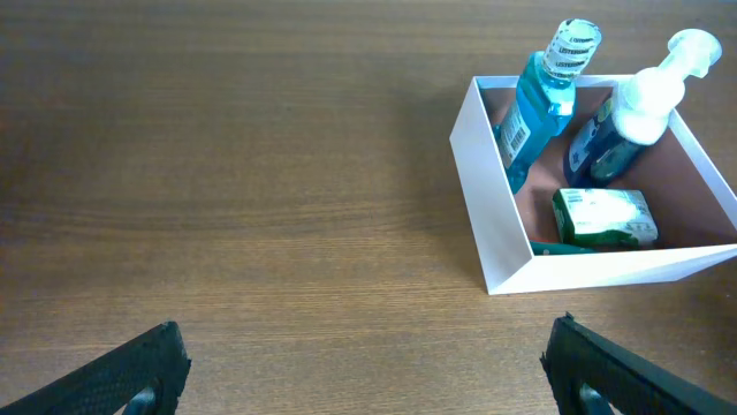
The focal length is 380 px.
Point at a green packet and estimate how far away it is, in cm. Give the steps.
Pixel: (602, 214)
Edge pixels: (556, 218), (652, 218)
Apparent size = 652 - 556 = 96 px
Physical size ≈ 9.0 cm
Distance from the camera = focal length · physical size / apparent size = 380 · 9.0 / 96 = 35.6 cm
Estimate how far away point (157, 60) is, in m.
0.48
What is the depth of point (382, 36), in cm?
53.4
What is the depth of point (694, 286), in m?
0.37
